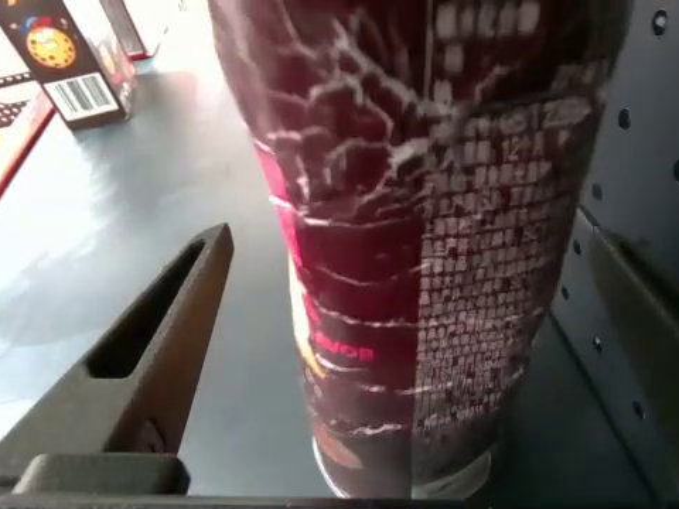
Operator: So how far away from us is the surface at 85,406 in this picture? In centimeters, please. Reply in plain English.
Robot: It's 7.5 cm away.
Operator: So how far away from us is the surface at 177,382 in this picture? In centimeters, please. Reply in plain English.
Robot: It's 9.2 cm away.
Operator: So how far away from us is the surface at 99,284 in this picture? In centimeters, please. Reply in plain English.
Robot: It's 24.6 cm away.
